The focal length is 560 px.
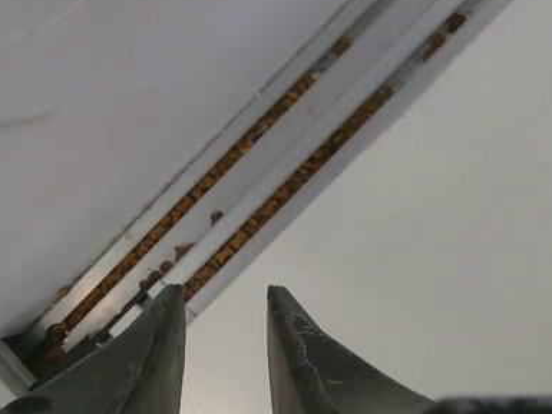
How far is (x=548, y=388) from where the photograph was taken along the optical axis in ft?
0.848

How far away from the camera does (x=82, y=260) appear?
308 millimetres

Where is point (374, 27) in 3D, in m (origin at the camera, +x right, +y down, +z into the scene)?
(0.055, -0.101, 0.325)

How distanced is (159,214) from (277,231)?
8.2cm

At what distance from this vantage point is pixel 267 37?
0.909 feet

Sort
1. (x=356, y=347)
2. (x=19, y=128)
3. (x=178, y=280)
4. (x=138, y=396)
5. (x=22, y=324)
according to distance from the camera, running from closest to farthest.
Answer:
(x=138, y=396)
(x=19, y=128)
(x=356, y=347)
(x=178, y=280)
(x=22, y=324)

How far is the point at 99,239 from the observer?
0.304 metres

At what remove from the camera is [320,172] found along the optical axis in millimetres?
288

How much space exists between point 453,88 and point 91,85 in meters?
0.171

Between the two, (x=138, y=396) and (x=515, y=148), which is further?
(x=515, y=148)

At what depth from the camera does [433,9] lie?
0.986ft

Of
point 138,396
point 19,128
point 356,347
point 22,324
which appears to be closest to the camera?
point 138,396

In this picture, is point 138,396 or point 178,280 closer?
point 138,396

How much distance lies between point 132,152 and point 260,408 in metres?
0.136

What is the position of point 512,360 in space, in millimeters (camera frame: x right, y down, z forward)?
(108, 70, 260)

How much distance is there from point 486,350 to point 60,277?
223 millimetres

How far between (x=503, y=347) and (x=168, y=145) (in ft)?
0.612

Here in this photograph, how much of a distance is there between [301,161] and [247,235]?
0.048 metres

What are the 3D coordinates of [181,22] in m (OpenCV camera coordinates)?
(-0.034, -0.066, 0.200)

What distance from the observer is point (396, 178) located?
270mm

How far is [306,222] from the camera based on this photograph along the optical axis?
0.888ft

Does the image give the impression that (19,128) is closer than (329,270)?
Yes

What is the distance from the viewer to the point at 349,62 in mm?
323
